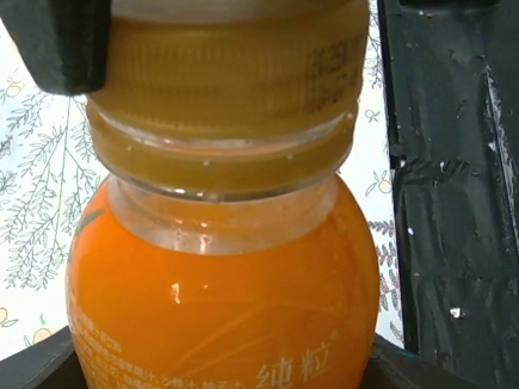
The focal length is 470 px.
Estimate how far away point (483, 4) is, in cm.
32.6
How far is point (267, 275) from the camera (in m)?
0.07
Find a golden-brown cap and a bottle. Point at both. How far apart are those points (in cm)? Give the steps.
Golden-brown cap: pixel (227, 54), depth ≈ 5.0 cm
Bottle: pixel (224, 271), depth ≈ 6.8 cm
Difference in the image plane ≈ 2.4 cm
Depth difference = 6.8 − 5.0 = 1.8 cm
Total distance = √(difference in the image plane² + depth difference²) = √(2.4² + 1.8²) = 3.0 cm
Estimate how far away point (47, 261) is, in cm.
26.9
